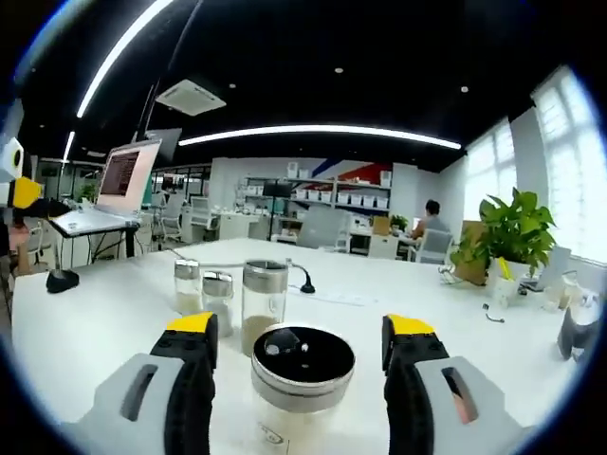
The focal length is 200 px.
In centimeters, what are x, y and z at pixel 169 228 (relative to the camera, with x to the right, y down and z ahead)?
(-193.1, 2.7, 248.2)

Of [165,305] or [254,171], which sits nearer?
[165,305]

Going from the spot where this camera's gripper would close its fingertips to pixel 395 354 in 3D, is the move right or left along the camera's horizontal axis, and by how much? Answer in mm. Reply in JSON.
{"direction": "right", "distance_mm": 28}

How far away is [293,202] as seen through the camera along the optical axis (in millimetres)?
5548

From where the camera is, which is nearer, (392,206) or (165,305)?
(165,305)

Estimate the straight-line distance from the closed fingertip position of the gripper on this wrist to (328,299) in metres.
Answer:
0.345

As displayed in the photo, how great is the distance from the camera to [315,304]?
0.410 m

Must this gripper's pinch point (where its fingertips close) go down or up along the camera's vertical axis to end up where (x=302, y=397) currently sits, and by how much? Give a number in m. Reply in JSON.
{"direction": "down", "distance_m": 0.023}

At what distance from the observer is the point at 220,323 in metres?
0.247

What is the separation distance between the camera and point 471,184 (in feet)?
8.814

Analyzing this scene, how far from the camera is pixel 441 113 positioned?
2235 mm

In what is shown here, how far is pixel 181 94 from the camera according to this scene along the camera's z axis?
6.922ft

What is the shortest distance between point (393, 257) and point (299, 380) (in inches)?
111.74

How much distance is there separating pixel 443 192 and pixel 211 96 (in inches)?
205.07

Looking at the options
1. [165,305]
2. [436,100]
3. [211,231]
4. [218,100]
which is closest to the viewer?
[165,305]

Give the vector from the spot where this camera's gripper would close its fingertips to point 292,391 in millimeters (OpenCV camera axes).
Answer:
(-15, 18, -61)

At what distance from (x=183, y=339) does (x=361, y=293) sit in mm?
495

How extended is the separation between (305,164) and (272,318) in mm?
5498

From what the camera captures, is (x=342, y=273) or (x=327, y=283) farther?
(x=342, y=273)

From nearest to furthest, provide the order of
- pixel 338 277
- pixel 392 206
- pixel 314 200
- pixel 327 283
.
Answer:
pixel 327 283 → pixel 338 277 → pixel 392 206 → pixel 314 200

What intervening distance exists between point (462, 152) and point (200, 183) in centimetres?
650.1

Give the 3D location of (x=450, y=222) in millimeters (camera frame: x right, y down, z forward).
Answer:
(3223, -103, 3448)

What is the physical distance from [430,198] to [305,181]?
334.6cm

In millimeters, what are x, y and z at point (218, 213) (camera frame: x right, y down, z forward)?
(-1517, -244, 3464)

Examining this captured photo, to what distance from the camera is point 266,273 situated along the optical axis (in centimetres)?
21.4

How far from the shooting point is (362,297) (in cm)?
47.2

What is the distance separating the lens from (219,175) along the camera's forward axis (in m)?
5.504
